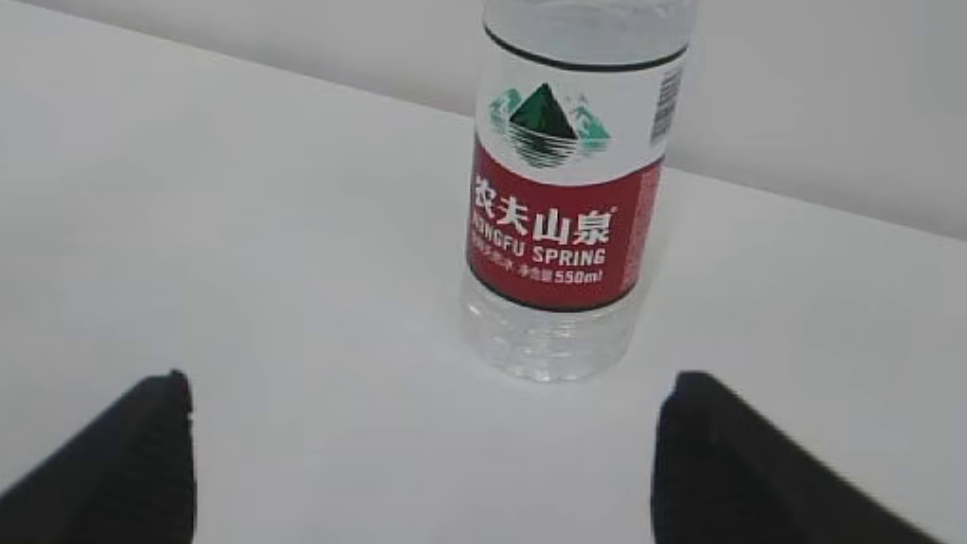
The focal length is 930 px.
distance from fingertips to the red label at (548, 247)?
A. 11 inches
B. 7 inches
C. 5 inches
B
